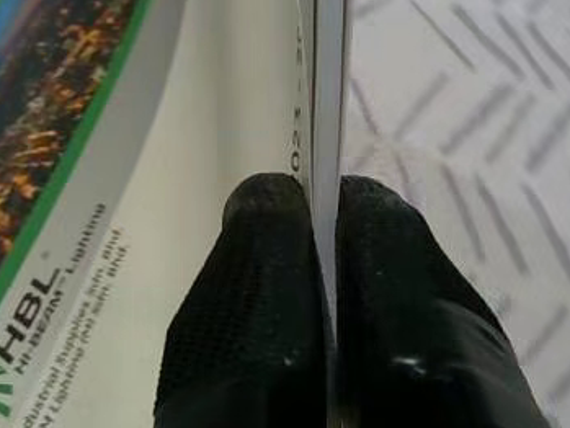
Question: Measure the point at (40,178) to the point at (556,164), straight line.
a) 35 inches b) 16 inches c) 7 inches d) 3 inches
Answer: c

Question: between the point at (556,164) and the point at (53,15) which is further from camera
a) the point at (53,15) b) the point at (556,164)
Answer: a

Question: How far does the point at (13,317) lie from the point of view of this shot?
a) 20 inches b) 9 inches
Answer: b

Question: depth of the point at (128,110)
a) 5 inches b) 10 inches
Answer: b

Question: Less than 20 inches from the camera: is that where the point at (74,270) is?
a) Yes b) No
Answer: a

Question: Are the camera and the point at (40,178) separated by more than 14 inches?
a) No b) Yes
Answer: a

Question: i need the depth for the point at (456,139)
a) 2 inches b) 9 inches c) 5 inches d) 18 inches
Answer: b

